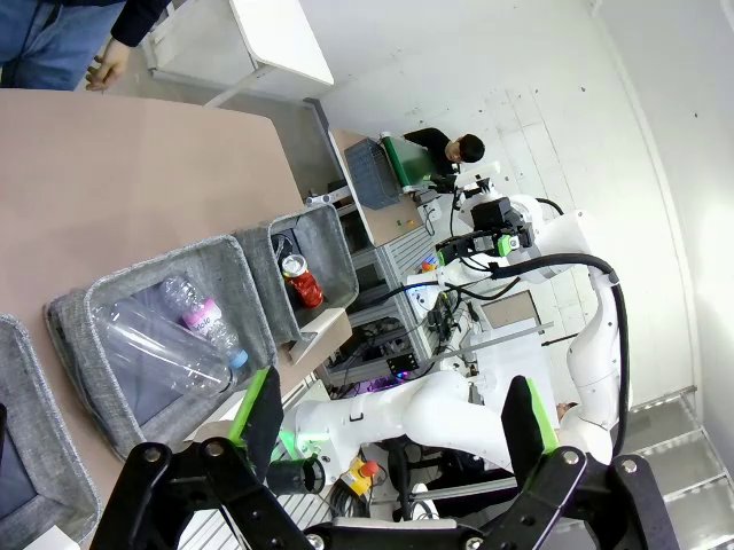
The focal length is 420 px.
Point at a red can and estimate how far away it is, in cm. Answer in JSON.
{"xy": [296, 274], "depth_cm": 78.4}
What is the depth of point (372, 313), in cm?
198.9
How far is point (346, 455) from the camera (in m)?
0.906
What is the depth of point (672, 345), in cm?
281.1
